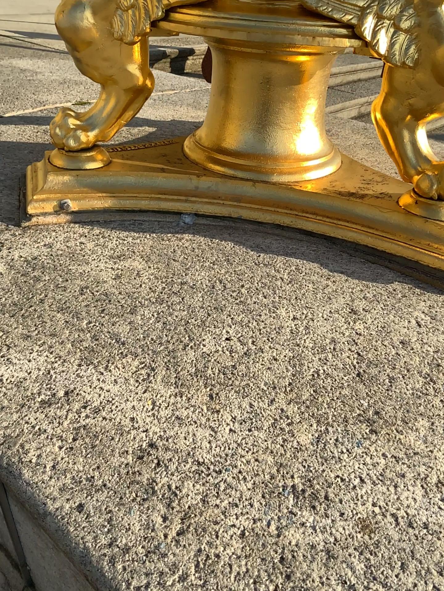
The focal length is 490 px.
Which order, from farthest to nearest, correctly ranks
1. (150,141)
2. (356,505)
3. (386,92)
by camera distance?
(150,141)
(386,92)
(356,505)

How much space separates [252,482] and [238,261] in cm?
39

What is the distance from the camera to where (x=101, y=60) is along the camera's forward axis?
79cm

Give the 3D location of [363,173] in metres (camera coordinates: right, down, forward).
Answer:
(0.27, -0.22, 0.94)

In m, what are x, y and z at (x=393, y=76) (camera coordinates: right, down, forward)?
(0.26, -0.32, 0.73)

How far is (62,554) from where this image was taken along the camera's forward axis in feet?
3.14

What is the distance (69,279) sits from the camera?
71cm

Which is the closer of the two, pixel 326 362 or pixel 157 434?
pixel 157 434

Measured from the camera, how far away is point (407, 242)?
0.78m

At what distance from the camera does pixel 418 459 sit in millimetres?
488

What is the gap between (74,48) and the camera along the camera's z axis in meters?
0.78

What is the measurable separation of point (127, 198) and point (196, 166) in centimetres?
15

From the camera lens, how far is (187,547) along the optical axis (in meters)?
0.40

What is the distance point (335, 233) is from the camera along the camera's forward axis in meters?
0.83

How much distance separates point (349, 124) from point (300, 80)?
0.64 m

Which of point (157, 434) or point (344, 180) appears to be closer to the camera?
point (157, 434)

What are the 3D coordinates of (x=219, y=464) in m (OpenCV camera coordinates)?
(0.00, 0.17, 0.47)

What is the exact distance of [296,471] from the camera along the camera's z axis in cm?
47

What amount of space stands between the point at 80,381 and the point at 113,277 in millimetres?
211

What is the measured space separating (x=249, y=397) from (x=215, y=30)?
0.51 m

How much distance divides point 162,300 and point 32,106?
1.04m

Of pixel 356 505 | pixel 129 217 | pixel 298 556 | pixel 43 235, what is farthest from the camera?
pixel 129 217
